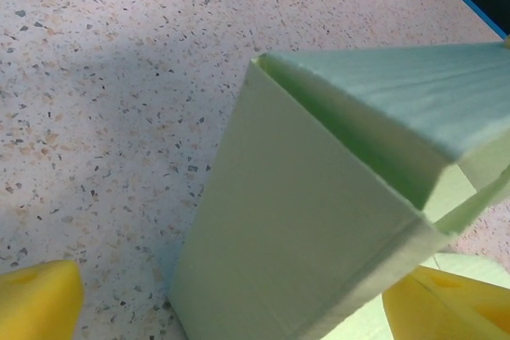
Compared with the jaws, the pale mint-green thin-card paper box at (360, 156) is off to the right.
